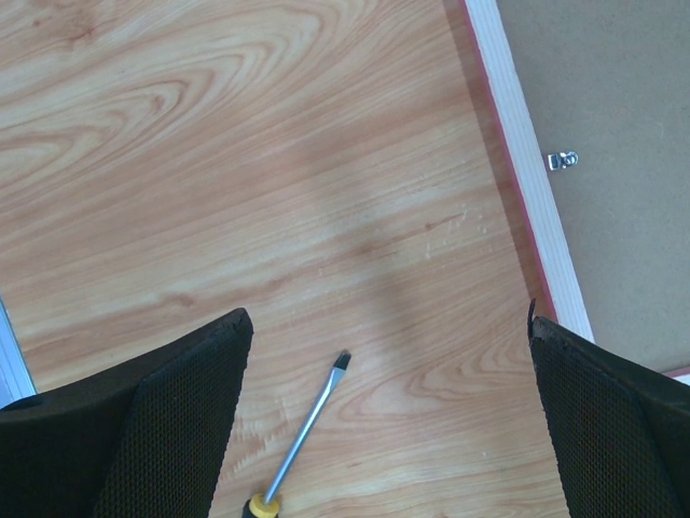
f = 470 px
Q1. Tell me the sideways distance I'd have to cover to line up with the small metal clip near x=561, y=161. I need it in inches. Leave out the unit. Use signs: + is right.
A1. 3.4

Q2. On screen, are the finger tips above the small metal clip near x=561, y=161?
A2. no

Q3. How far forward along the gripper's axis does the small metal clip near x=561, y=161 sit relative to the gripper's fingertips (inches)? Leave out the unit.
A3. 4.5

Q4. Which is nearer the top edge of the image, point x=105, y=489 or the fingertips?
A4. the fingertips

